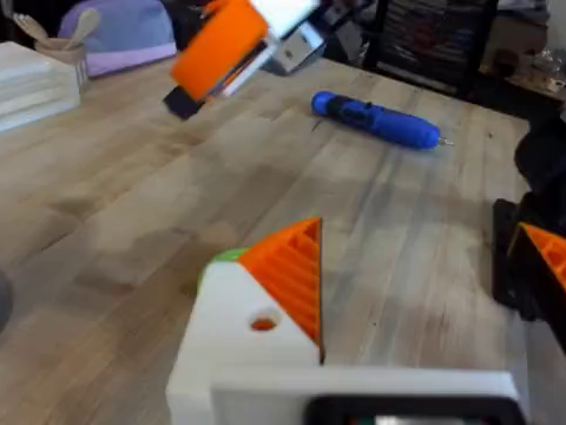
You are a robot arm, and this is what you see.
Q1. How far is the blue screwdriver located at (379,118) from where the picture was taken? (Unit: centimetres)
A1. approx. 65.7 cm

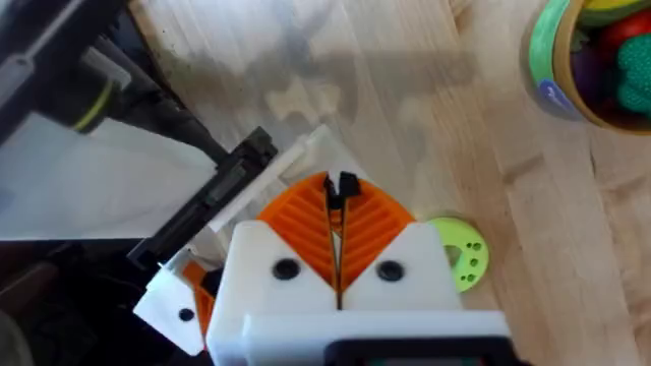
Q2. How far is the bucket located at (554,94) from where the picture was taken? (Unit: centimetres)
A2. approx. 32.7 cm

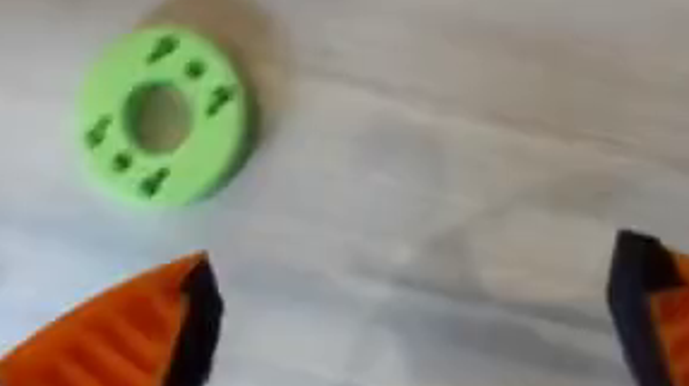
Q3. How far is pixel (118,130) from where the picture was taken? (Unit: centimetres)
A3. approx. 46.8 cm

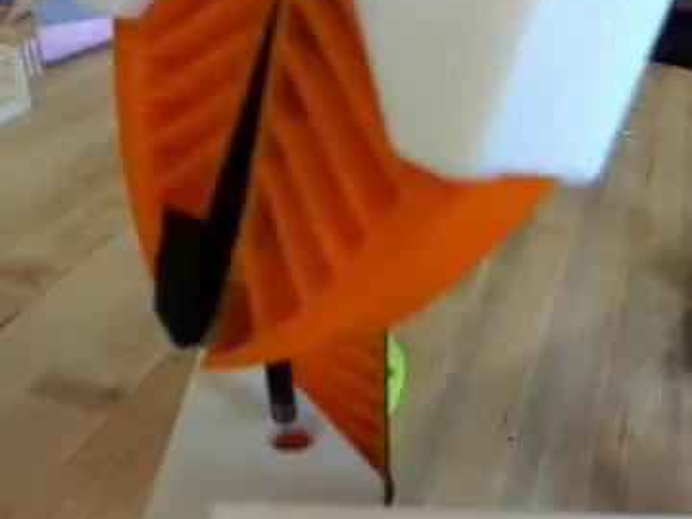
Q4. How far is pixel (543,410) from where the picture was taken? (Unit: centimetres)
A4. approx. 38.6 cm

